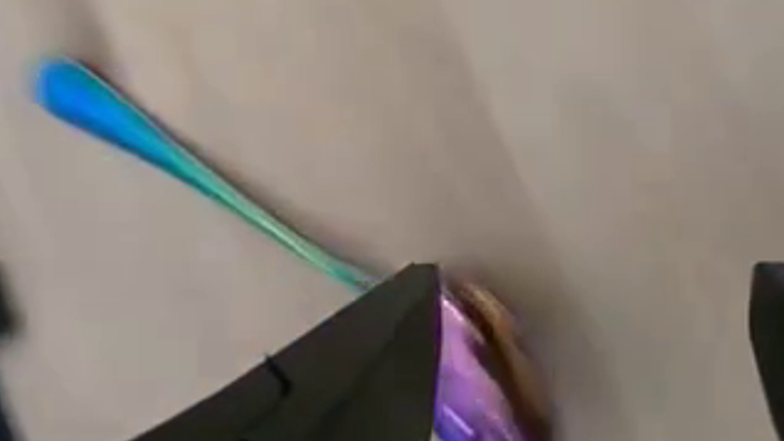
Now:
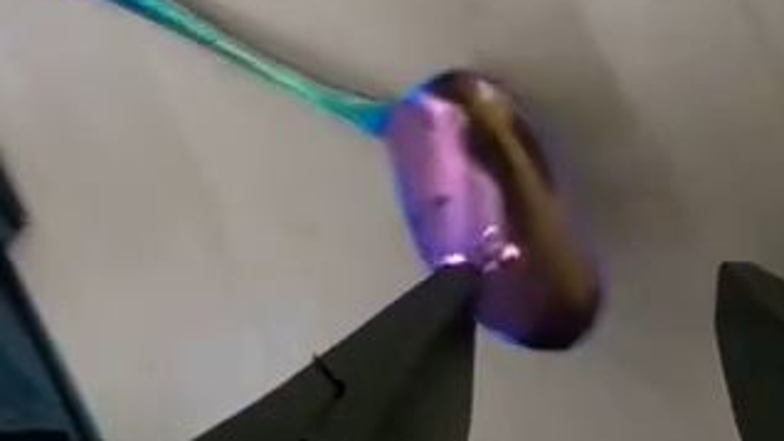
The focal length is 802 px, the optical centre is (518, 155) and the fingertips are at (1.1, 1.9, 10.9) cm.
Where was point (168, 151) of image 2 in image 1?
[184, 291]
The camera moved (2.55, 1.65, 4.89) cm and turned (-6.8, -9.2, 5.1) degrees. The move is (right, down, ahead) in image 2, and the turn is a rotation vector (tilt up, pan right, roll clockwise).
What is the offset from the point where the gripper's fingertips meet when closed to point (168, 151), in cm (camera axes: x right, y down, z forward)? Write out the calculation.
Match in image 1: (184, 291)
Lens distortion: small
Corrected for the turn = (184, 291) rotated by (6.8, 9.2, -5.1) degrees = (339, 212)
Shift in x = 339 − 168 = 171 px
Pixels from centre = 339 − 518 = -179 px
Depth = (focal length × move right − pixels from centre × move ahead) / shift = (802 × 2.55 − (-179) × 4.89) / 171 = (2045.1 − (-875.31)) / 171 = 2920.41 / 171 = 17.1 cm
Right of the camera = (x − centre x) × depth / focal length = (168 − 518) × 17.1 / 802 = -7.5 cm
Down from the camera = (y − centre y) × depth / focal length = (151 − 155) × 17.1 / 802 = -0.1 cm
From the fingertips = (right, down, depth) − fingertips = (-7.5, -0.1, 17.1) − (1.1, 1.9, 10.9) = (-8.6, -2.0, 6.2) cm
Between the fingers? no
